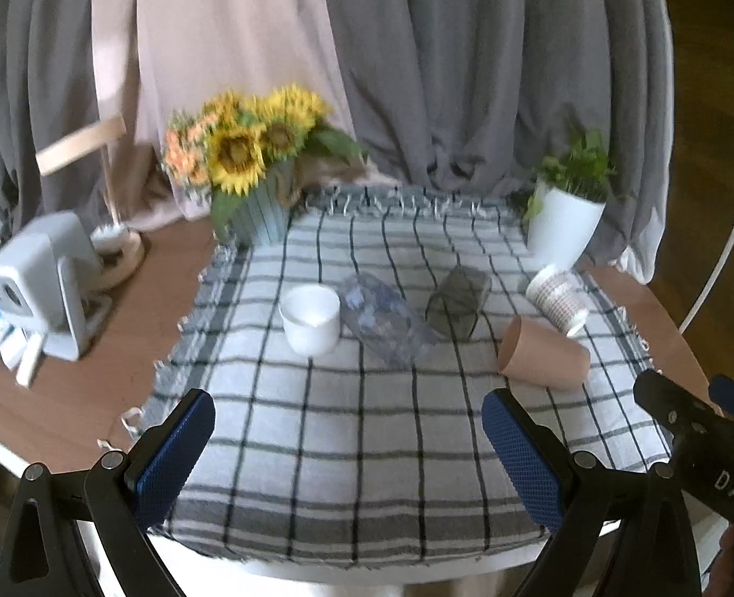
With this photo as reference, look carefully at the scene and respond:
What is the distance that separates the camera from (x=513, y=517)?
0.24 metres

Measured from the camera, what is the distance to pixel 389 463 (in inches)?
11.36

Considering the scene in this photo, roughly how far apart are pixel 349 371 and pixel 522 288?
32.0 cm

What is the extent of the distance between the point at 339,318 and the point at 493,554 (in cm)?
30.8

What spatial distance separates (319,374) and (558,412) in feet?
0.96

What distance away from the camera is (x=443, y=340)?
0.41 metres

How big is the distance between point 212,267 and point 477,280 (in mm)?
421

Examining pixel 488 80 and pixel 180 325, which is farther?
pixel 488 80

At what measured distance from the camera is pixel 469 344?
40.7 centimetres

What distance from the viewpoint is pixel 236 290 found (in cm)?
46.6

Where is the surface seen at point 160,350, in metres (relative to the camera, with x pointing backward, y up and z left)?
(-0.374, -0.070, 0.276)

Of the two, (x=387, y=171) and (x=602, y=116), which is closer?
(x=602, y=116)

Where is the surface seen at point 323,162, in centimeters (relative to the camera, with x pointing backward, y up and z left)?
(-60.7, 26.9, 8.3)

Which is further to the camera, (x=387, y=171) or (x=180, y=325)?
(x=387, y=171)

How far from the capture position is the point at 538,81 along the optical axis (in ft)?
1.55

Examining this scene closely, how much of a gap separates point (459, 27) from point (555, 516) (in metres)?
0.65

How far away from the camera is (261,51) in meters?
0.44

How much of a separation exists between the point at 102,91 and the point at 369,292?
2.210 ft

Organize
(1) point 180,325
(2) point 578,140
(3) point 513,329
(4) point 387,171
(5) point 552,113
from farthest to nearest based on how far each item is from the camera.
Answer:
(4) point 387,171, (5) point 552,113, (2) point 578,140, (1) point 180,325, (3) point 513,329

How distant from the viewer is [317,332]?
348 millimetres

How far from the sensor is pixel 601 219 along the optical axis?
0.55m

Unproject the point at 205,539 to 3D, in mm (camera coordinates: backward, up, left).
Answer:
(-210, -220, 142)

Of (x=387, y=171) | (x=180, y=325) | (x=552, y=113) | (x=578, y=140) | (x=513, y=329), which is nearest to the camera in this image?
(x=513, y=329)
